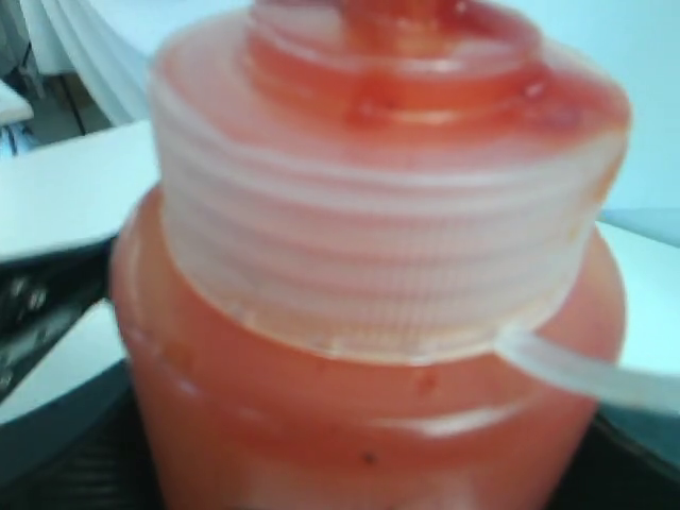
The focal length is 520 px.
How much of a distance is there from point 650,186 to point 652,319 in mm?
116

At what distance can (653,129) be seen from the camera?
39.2 centimetres

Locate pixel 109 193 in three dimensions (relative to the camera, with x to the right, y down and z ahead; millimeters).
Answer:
(-261, -45, 600)

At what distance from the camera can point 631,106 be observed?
397mm

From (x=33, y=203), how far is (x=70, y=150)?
16.1 cm

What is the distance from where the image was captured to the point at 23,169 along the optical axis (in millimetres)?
679

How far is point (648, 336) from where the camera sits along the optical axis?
342 millimetres

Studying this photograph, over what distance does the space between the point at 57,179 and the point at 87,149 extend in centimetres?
9.2

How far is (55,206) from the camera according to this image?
0.581 m

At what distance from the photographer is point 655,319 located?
1.166 feet

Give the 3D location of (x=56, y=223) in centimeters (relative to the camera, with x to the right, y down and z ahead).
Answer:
(-29.3, -1.0, 54.7)

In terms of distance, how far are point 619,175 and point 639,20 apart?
12.1 centimetres

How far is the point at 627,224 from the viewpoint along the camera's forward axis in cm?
44.4

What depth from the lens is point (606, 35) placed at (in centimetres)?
38.6

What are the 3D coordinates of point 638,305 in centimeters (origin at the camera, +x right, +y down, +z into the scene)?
(20.8, 5.0, 36.8)

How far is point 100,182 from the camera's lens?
627 millimetres
